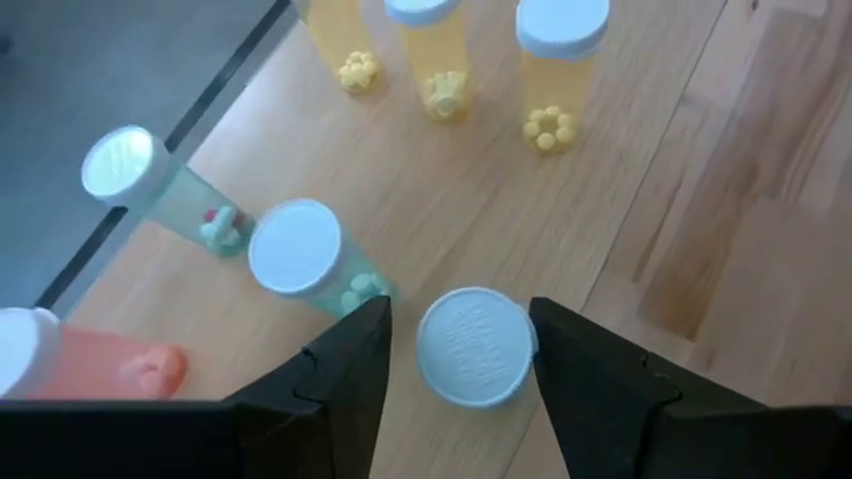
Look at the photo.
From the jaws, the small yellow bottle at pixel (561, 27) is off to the right as seen in the photo.
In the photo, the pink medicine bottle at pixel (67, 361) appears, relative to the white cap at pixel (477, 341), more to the left.
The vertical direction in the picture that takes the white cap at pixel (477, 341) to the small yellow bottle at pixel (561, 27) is up.
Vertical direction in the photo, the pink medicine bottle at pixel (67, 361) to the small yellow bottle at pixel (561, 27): up.
